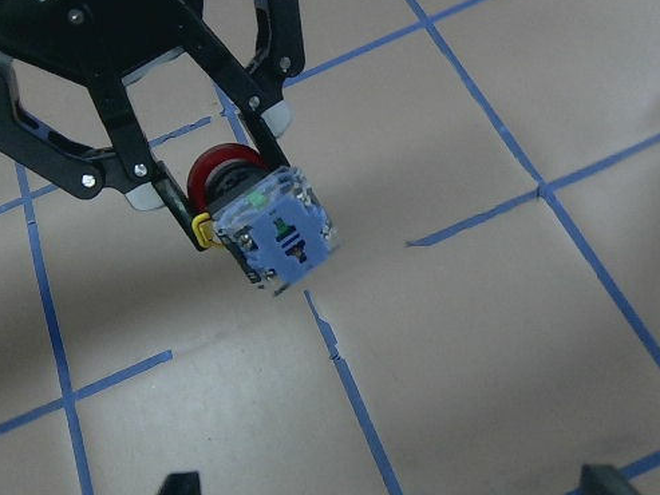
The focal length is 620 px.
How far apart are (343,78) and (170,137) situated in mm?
196

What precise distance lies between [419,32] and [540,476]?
465 millimetres

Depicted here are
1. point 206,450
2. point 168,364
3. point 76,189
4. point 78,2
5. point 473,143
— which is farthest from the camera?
point 473,143

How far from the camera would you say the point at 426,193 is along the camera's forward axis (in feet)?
1.940

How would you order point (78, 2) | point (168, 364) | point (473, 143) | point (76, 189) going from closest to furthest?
point (78, 2), point (76, 189), point (168, 364), point (473, 143)

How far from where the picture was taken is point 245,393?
53.5 centimetres

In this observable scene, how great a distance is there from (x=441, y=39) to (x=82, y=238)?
0.430 metres

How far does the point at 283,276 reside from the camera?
0.251 metres

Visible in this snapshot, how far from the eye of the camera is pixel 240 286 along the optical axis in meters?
0.582

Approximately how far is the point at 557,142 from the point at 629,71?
111 mm

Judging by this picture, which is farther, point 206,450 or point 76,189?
point 206,450

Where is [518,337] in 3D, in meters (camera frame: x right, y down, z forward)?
(0.158, 0.075, 0.516)

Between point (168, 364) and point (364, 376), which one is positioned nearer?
point (364, 376)

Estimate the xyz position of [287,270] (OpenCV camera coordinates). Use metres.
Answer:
(-0.017, 0.009, 0.251)

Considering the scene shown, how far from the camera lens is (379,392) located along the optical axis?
1.691ft

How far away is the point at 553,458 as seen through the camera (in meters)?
0.471

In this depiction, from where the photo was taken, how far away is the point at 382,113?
2.105ft

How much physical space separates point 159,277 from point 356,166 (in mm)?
220

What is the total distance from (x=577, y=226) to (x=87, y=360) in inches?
18.15

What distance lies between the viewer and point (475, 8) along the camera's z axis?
68.3cm

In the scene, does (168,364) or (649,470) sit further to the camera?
(168,364)

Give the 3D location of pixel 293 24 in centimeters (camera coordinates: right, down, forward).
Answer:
(-1.4, -8.9, 25.0)

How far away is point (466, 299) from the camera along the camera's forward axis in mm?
538
